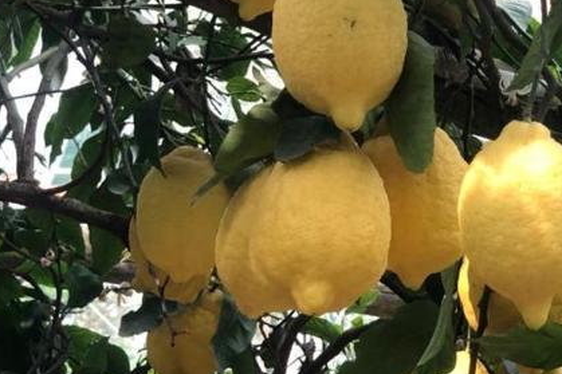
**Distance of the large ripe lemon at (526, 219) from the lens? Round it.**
around 1.19 meters

